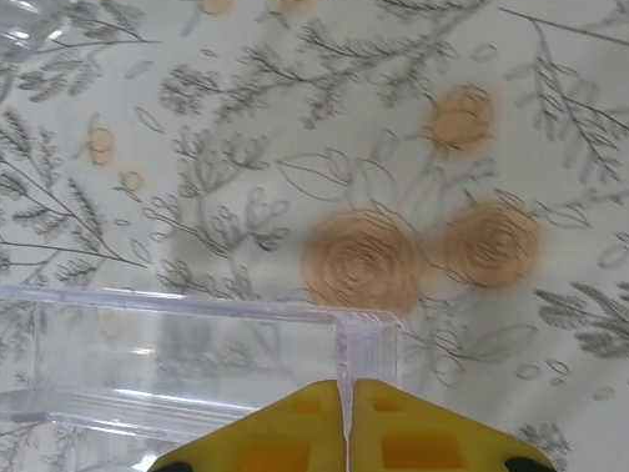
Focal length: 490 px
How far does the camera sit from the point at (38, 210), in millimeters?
194mm.
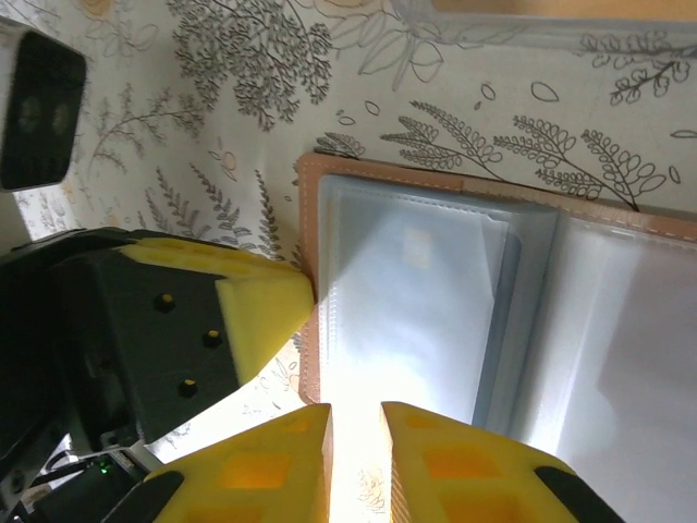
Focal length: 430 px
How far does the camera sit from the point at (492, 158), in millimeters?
109mm.
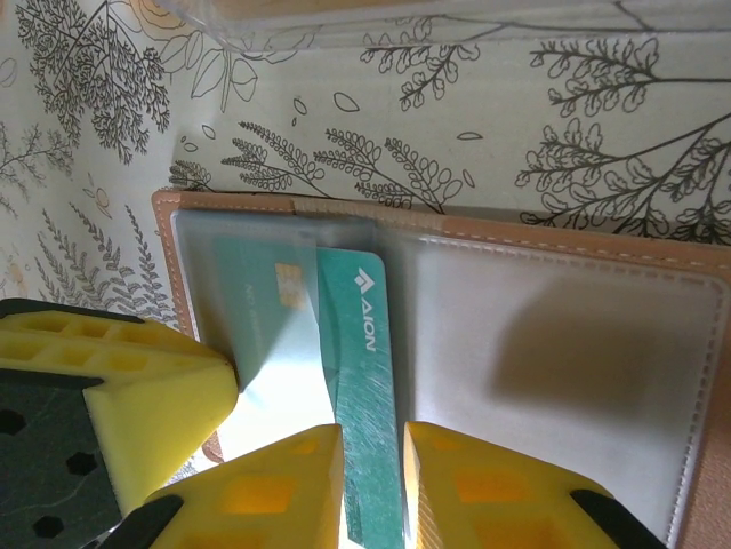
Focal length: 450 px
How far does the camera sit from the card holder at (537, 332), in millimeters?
86mm.
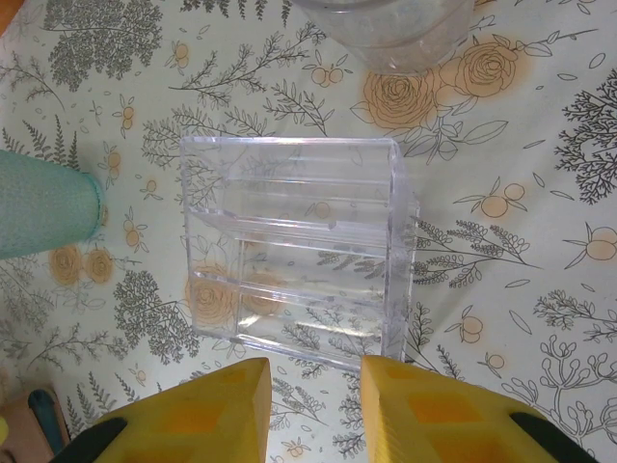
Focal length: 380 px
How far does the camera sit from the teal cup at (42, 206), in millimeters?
240mm.
